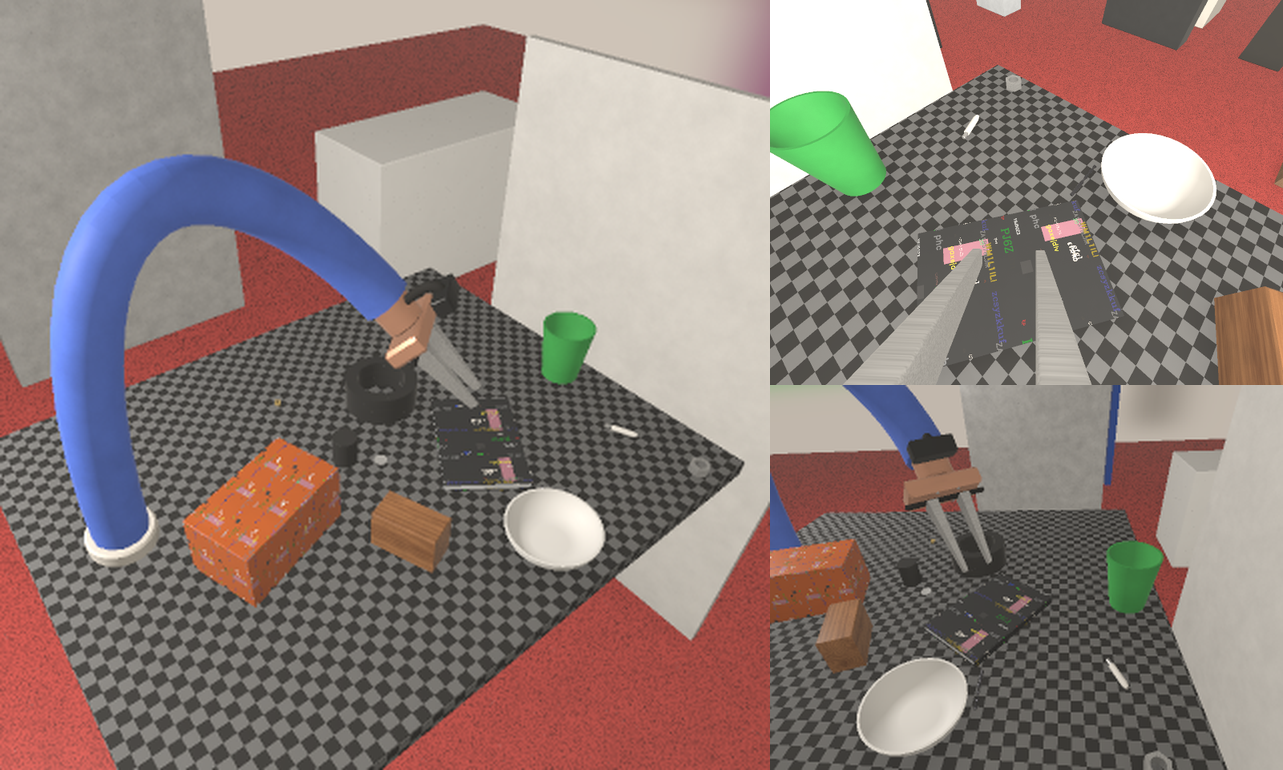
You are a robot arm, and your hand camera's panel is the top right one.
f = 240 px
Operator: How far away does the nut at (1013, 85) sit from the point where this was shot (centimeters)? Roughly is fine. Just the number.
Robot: 40
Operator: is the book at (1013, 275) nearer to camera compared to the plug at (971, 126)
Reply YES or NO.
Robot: YES.
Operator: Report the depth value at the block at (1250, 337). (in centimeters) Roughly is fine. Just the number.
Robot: 18
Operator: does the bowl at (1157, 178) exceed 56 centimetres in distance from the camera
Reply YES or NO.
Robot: NO.
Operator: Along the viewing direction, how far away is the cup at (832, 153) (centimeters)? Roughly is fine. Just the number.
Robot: 23
